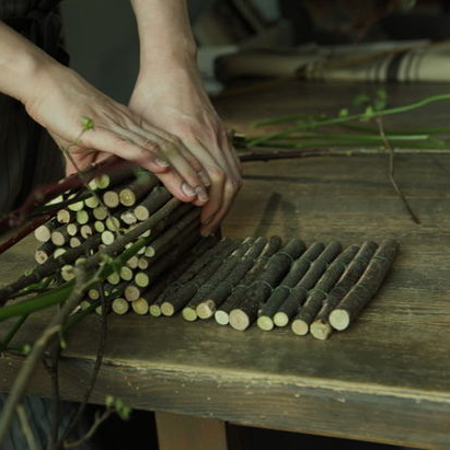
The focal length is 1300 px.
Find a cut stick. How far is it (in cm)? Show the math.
Position in the image: (342, 290)
Opposite edges: (313, 335), (371, 242)
Apparent size = √((371 − 313)² + (335 − 242)²) = 110 px
Physical size ≈ 8.9 cm
Depth = focal length × physical size / apparent size = 1300 × 8.9 / 110 = 105.2 cm
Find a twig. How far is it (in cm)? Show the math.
Position in the image: (392, 170)
Opposite edges: (377, 117), (415, 222)
Apparent size = √((415 − 377)² + (222 − 117)²) = 112 px
Physical size ≈ 11.2 cm
Depth = focal length × physical size / apparent size = 1300 × 11.2 / 112 = 130.0 cm
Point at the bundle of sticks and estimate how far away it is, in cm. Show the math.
Position in the image: (209, 263)
Opposite edges: (35, 230), (370, 299)
Apparent size = √((370 − 35)² + (299 − 230)²) = 342 px
Physical size ≈ 28.4 cm
Depth = focal length × physical size / apparent size = 1300 × 28.4 / 342 = 108.0 cm
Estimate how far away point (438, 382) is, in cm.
93.0
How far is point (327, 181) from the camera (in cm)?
138.6
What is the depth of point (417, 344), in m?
0.98
